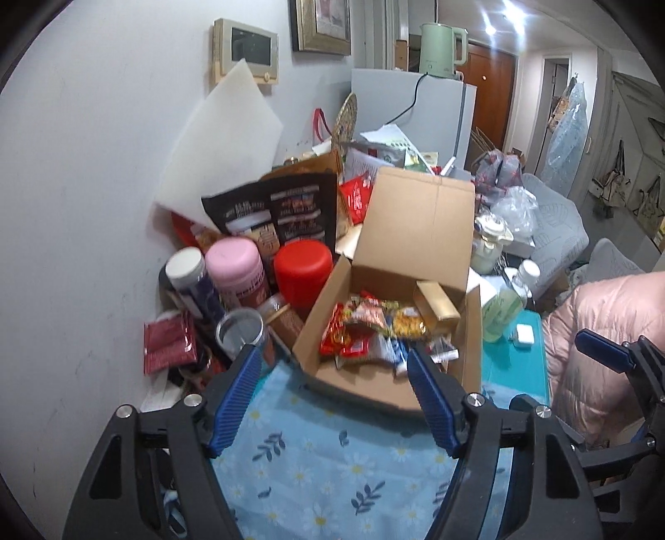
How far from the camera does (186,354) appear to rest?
1.102 ft

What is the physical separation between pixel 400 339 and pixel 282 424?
254 mm

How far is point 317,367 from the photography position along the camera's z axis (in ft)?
1.405

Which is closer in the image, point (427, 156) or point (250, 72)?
point (250, 72)

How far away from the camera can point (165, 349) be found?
341mm

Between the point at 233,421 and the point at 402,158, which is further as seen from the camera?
the point at 402,158

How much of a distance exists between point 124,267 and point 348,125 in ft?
2.306

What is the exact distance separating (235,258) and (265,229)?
0.082 m

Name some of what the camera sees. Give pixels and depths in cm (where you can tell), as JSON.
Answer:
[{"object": "cardboard box", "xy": [366, 386], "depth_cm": 41.3}, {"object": "pink-lidded jar", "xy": [235, 266], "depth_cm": 41.1}, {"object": "flowered blue cloth", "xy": [328, 461], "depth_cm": 32.4}, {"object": "red-lidded jar", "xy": [304, 268], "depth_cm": 40.4}, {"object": "clear jar", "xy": [241, 330]}]

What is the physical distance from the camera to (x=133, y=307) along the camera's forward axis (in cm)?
33.9

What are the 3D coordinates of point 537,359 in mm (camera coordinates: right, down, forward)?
(452, 174, 407)

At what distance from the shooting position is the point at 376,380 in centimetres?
42.0

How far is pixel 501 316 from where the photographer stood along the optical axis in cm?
39.9

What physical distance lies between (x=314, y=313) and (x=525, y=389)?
17.59 inches

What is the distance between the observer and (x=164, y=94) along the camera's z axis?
26.6 cm

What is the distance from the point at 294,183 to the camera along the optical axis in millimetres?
406

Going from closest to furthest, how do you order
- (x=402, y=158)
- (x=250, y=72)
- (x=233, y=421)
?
(x=233, y=421), (x=250, y=72), (x=402, y=158)

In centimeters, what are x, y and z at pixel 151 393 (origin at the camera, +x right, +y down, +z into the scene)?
(-34.8, 21.9, 36.9)
